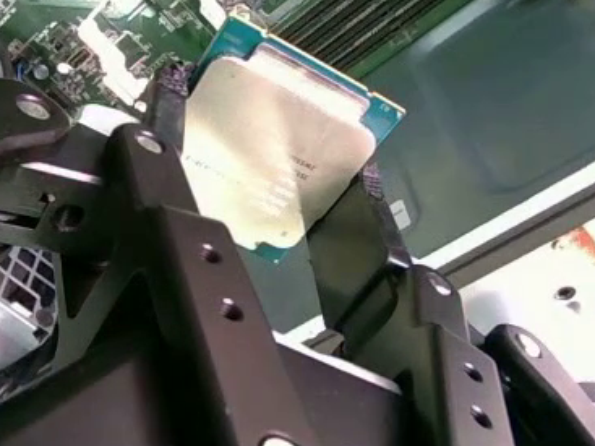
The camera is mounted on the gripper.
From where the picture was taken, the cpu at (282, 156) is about 148 mm away.
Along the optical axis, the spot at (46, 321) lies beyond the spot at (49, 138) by 232 mm.
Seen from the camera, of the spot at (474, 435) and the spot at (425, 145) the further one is the spot at (425, 145).
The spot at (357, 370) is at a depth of 97 mm.
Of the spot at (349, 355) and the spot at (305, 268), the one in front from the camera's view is the spot at (349, 355).
